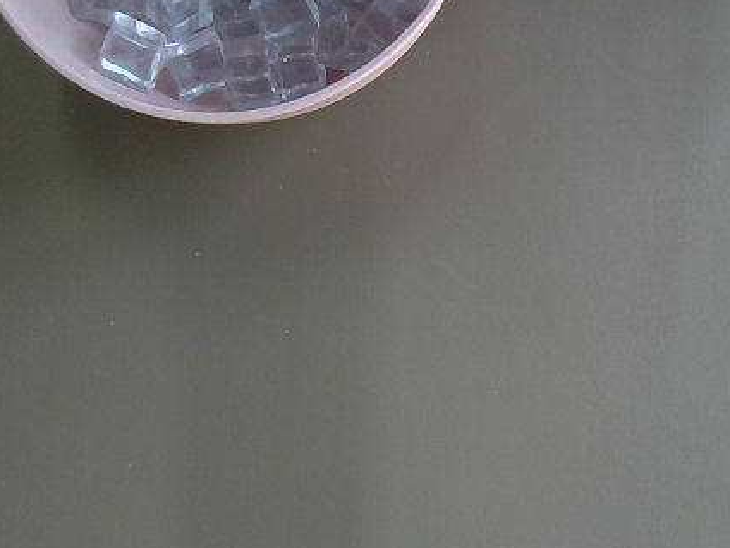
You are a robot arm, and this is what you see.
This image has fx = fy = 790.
point (519, 73) z-depth (millimetres): 377
distance from point (243, 541) to point (583, 526) (millimetres): 165
point (698, 447) depth from viewpoint (millimetres): 364
